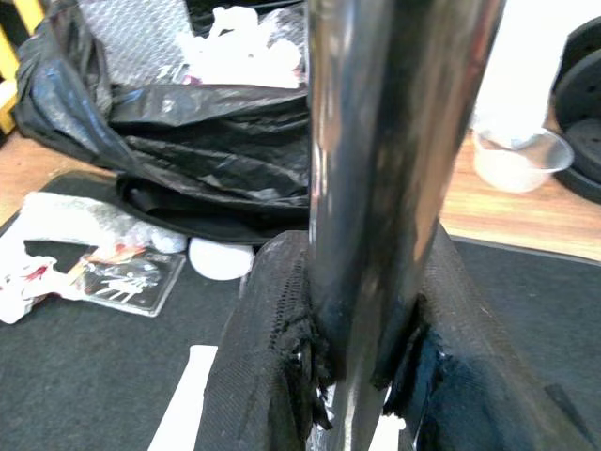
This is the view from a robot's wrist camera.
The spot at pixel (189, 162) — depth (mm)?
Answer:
About 453 millimeters from the camera.
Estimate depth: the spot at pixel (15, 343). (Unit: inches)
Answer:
It's roughly 17.8 inches from the lens.
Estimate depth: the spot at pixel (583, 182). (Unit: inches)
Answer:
Looks like 26.1 inches.
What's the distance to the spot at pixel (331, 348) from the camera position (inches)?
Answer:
Roughly 2.5 inches.
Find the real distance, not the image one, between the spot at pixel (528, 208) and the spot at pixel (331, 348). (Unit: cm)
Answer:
Close to 70.3 centimeters.
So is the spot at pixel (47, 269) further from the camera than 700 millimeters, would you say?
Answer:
no
